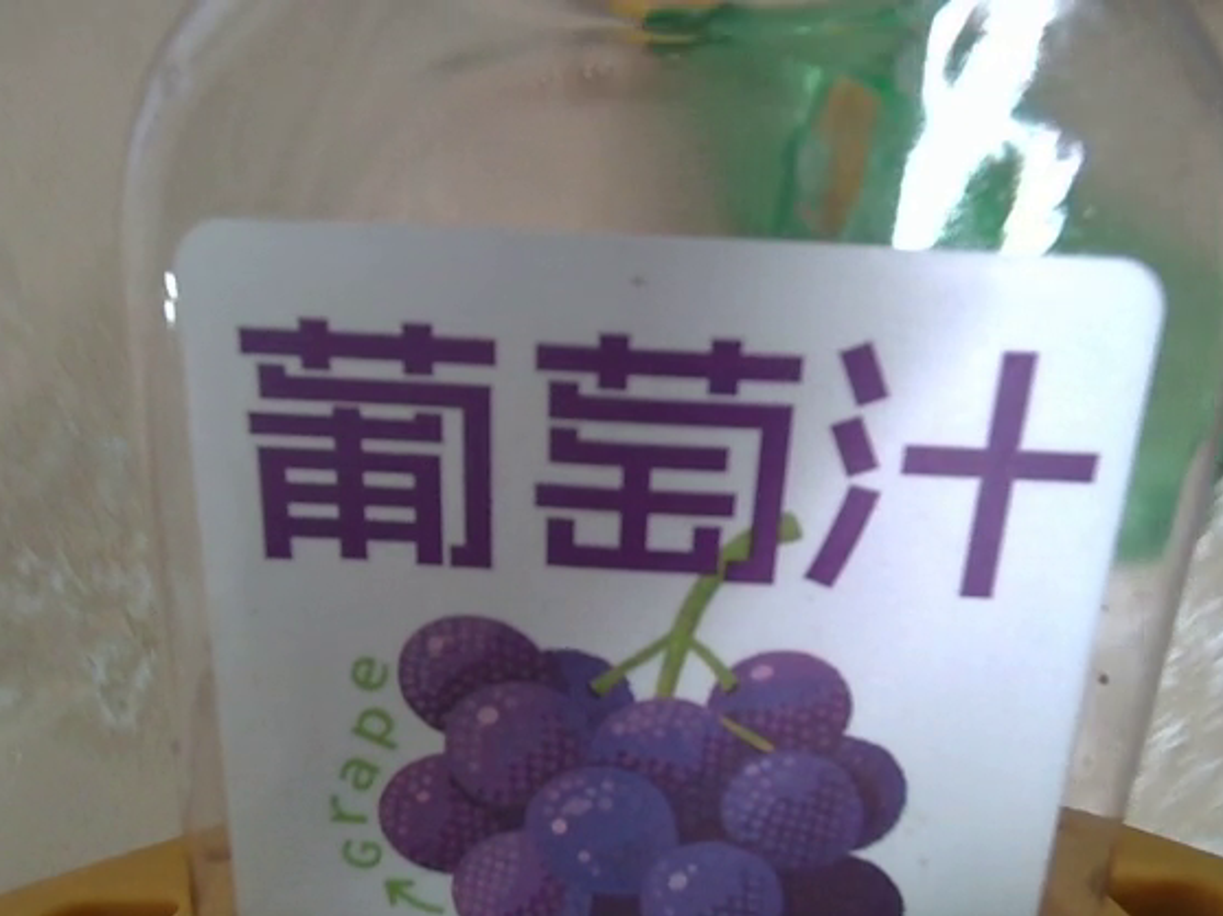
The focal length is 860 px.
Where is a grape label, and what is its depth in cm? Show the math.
Location: (654, 575)
Edges: (210, 634), (1086, 666)
Apparent size = sqrt((1086 - 210)^2 + (666 - 634)^2) = 877 px
True size ≈ 5.6 cm
Depth = focal length * true size / apparent size = 860 * 5.6 / 877 = 5.5 cm
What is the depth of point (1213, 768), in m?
0.198
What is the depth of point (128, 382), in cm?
21.9
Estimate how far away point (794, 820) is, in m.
0.055
